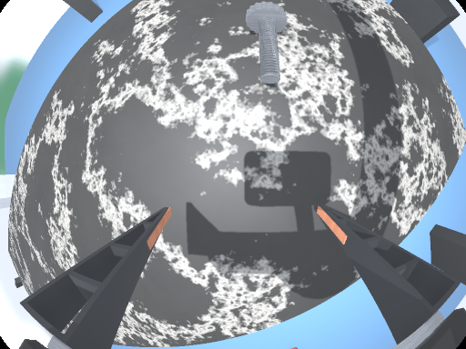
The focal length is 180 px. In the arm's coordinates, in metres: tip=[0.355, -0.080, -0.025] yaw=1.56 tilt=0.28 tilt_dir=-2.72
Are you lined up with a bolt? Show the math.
Bolt: at (268, 36)
Spot straight below the gripper: (247, 204)
Offset right in the picture ≈ 0.021 m
Offset up in the picture ≈ 0.137 m
Picture right, in the arm's axes = (cos(yaw), sin(yaw)) = (cos(1.56), sin(1.56)) = (0.011, 1.000)
Picture up, in the arm's axes = (-sin(yaw), cos(yaw)) = (-1.000, 0.011)
Move = offset right * picture right + offset up * picture up = 0.021 * (0.011, 1.000) + 0.137 * (-1.000, 0.011) = (-0.137, 0.023) m
Goal = tip + move = (0.355, -0.080) + (-0.137, 0.023) = (0.218, -0.057) m
Length of the move = sqrt((-0.137)^2 + 0.023^2) = 0.139 m
Lined up (within 0.02 m)? 0.139 >= 0.02, so no
